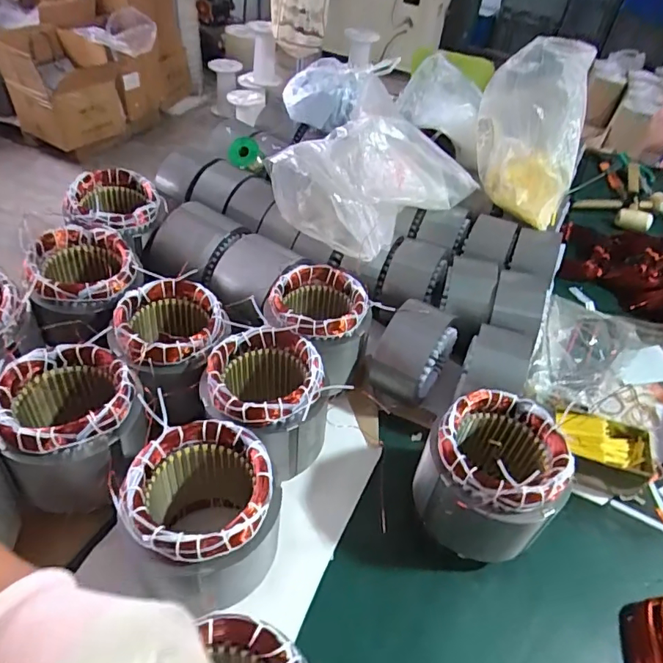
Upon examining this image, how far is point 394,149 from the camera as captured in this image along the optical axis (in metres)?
0.81

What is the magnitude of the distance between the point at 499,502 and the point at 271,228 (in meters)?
0.61

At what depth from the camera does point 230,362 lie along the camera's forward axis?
0.63 meters

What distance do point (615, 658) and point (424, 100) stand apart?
103.1 cm

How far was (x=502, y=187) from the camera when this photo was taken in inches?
38.50

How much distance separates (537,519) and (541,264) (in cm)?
50.5

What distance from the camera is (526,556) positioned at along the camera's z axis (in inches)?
23.92

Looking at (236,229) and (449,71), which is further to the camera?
(449,71)

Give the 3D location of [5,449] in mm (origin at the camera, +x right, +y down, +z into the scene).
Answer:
(-336, 121, 504)

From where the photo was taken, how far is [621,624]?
567mm

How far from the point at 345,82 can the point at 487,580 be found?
1.05m

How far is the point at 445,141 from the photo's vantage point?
42.37 inches

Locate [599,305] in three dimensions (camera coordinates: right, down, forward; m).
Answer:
(0.533, -0.052, 0.971)

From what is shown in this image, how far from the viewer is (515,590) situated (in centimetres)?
57.7

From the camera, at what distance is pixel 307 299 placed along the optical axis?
30.90 inches

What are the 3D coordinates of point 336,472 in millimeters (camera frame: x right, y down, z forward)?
(7, 194, 672)

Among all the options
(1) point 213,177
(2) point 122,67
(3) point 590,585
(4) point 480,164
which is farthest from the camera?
(2) point 122,67

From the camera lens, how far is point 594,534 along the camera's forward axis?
649mm

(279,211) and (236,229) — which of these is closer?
(236,229)

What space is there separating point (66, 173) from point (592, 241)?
244.0cm

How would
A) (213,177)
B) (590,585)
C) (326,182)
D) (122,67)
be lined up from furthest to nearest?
1. (122,67)
2. (213,177)
3. (326,182)
4. (590,585)

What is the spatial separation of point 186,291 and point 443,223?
0.51 m

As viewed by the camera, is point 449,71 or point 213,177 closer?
point 213,177
